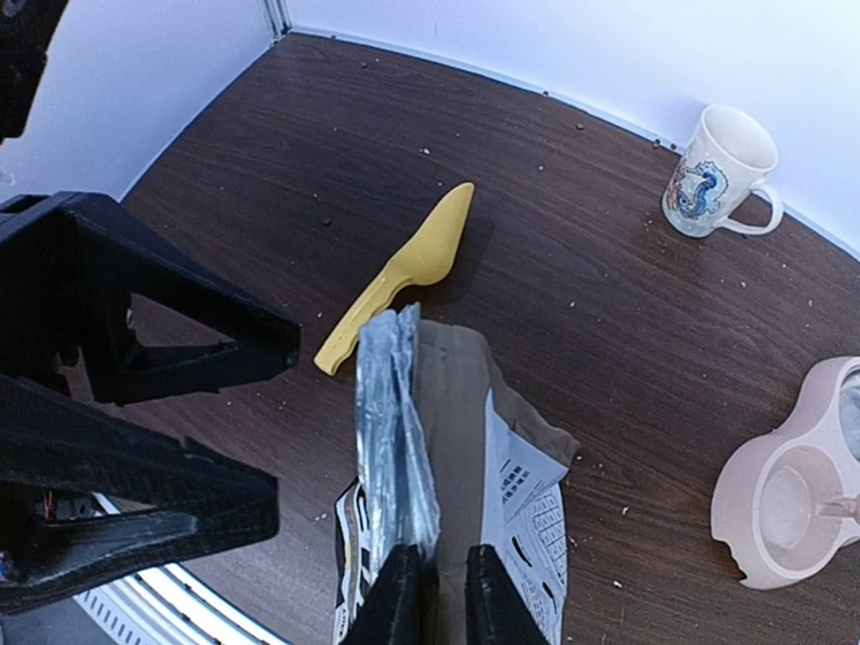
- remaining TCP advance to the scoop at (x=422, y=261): 335 mm
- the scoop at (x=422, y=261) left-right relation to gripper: Left
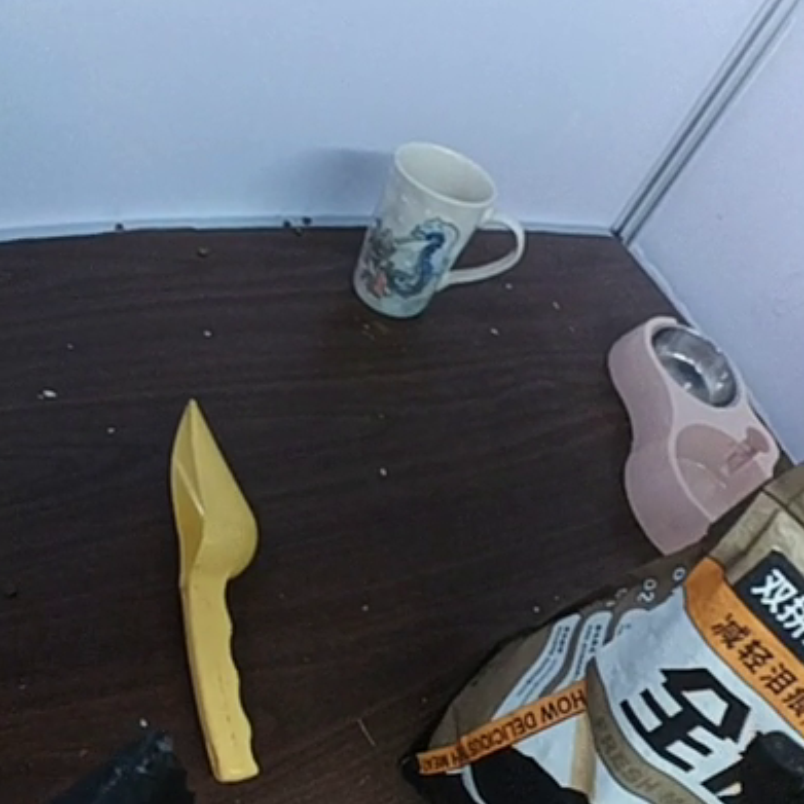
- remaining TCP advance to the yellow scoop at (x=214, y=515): 250 mm
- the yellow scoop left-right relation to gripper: Left
